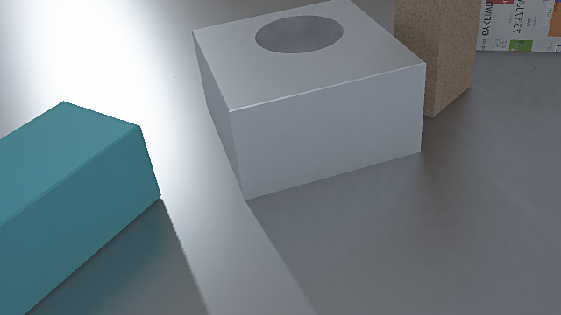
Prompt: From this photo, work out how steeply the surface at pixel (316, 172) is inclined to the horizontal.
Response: 90°

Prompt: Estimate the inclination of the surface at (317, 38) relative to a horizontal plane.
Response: 90°

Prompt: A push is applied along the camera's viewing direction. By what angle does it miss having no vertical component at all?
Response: 37°

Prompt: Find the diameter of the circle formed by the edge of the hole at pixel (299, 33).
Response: 4.2 cm

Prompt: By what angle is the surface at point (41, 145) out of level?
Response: 0°

